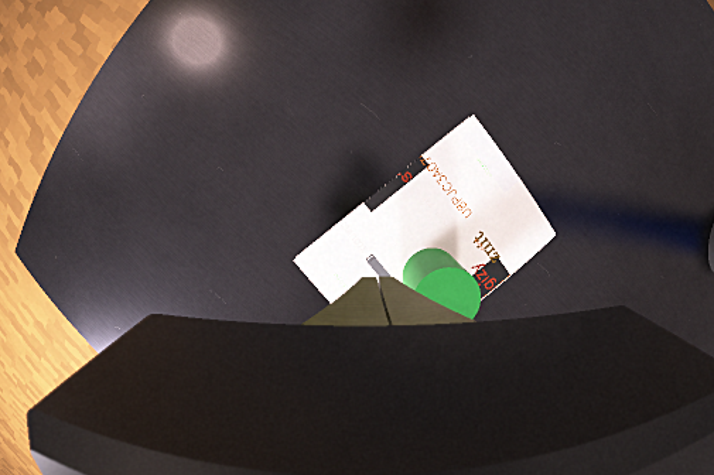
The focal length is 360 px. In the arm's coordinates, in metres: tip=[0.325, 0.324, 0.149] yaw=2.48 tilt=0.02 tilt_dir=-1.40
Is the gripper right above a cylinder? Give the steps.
Cylinder: pixel (443, 280)
Where the gripper would land: (370, 242)
Error right in the image: about 0.046 m
Error up in the image: about -0.014 m
Image right, in the arm's axes = (cos(yaw), sin(yaw)) = (cos(2.48), sin(2.48)) = (-0.789, 0.614)
Image up, in the arm's axes = (-sin(yaw), cos(yaw)) = (-0.614, -0.789)
Move = error right * image right + error up * image up = 0.046 * (-0.789, 0.614) + (-0.014) * (-0.614, -0.789) = (-0.028, 0.039) m
Target = tip + move = (0.325, 0.324) + (-0.028, 0.039) = (0.297, 0.363) m
Length of the move = sqrt((-0.028)^2 + 0.039^2) = 0.048 m
Lined up (within 0.02 m)? 0.048 >= 0.02, so no
